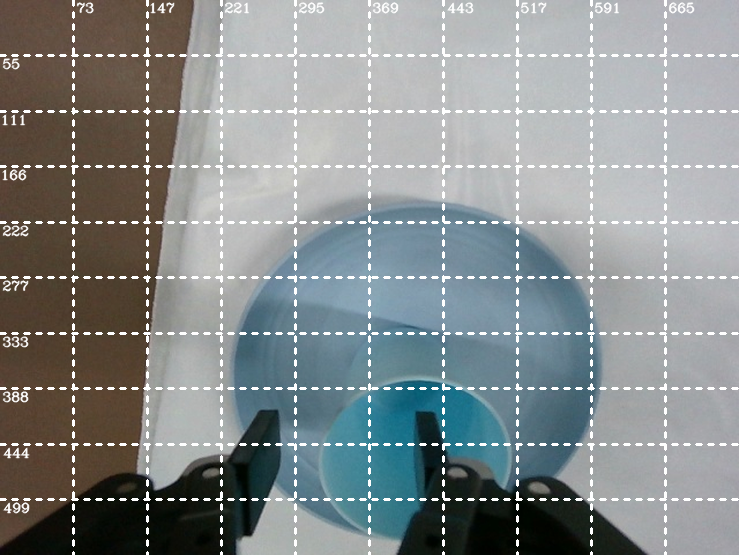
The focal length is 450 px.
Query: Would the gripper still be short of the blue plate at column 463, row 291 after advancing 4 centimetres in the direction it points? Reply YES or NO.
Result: YES
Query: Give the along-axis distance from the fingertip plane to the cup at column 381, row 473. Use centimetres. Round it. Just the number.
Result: 4
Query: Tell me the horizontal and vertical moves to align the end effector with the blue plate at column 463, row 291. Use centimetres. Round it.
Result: 6 to the right, 5 up
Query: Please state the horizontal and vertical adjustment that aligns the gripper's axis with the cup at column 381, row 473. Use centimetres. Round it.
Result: 1 to the right, 3 down
